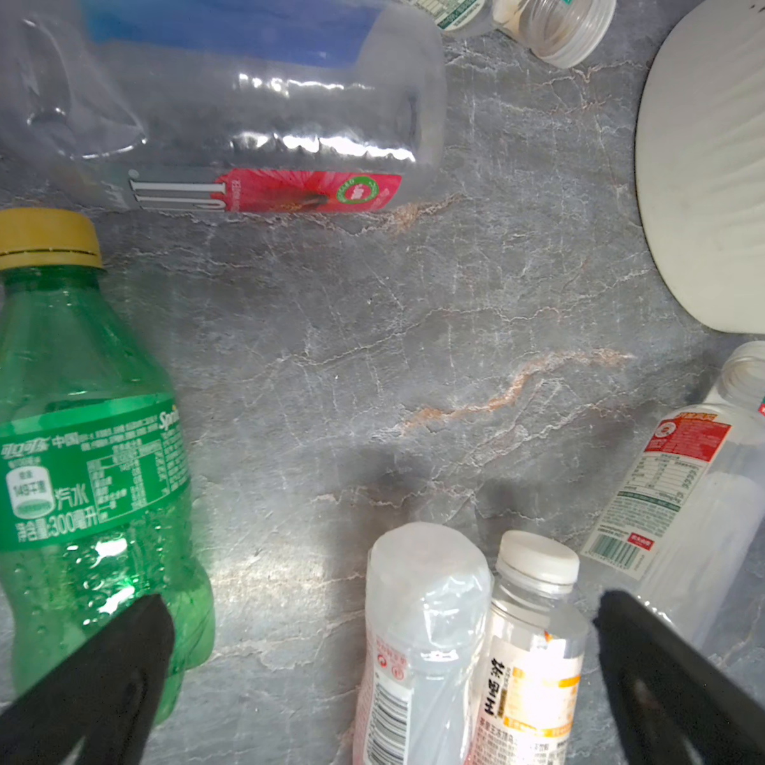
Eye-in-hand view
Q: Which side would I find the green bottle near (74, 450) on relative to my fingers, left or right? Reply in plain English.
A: Relative to the gripper, the green bottle near (74, 450) is on the left.
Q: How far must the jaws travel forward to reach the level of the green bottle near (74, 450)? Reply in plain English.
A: Ignoring sideways offset, the green bottle near (74, 450) is ahead of the fingertips along the gripper's axis by 1.7 inches.
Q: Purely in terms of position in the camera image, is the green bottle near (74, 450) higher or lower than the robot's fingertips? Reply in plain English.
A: The green bottle near (74, 450) is higher in the camera image.
